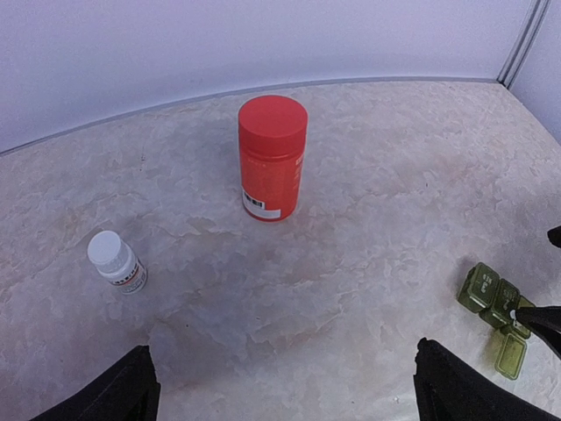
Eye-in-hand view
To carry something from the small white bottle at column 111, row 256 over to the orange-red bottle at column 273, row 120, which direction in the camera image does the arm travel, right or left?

right

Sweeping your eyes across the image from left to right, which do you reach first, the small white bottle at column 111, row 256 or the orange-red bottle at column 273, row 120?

the small white bottle

